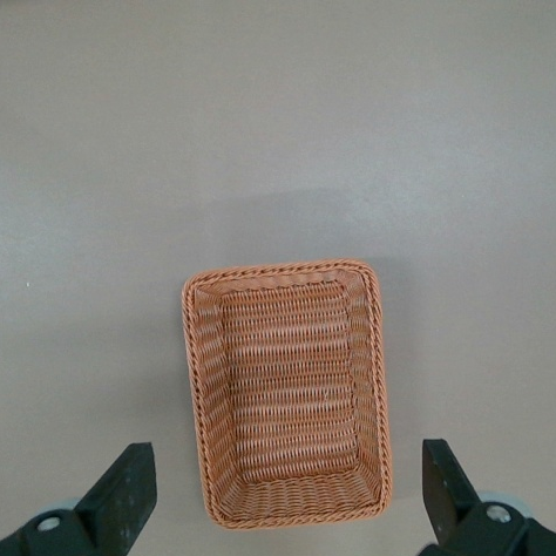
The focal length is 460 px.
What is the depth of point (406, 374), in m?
0.624
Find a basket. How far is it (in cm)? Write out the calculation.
Location: (284, 337)
Endpoints: (278, 265), (299, 524)
Size in pixels = √((299 - 278)² + (524 - 265)²) = 260 px
Actual size ≈ 31.8 cm
Distance = focal length × actual size / size in pixels = 460 × 31.8 / 260 = 56.3 cm
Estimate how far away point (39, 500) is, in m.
0.644
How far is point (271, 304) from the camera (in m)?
0.611
